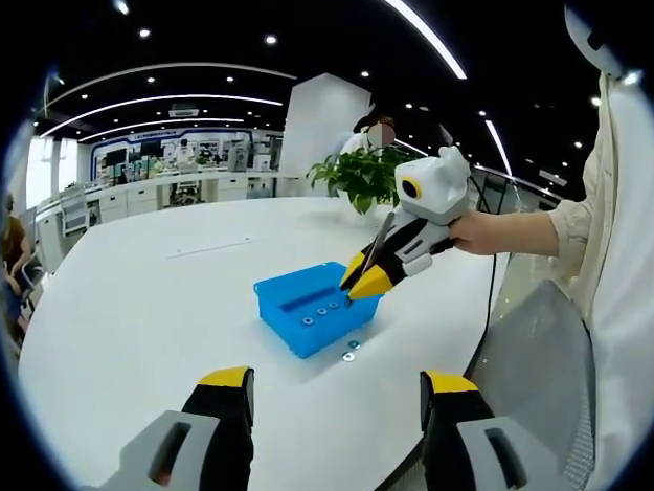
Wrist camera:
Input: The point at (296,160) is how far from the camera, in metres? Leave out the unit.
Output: 3.118
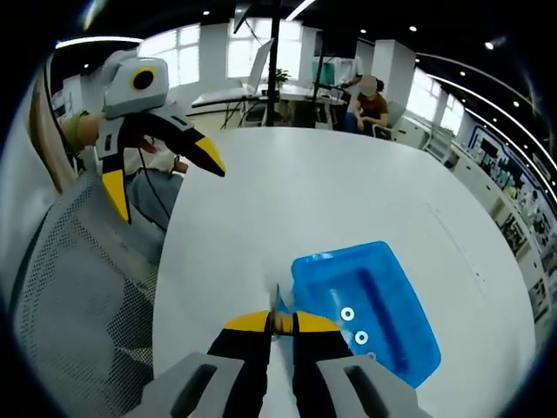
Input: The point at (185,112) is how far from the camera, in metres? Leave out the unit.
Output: 3.140
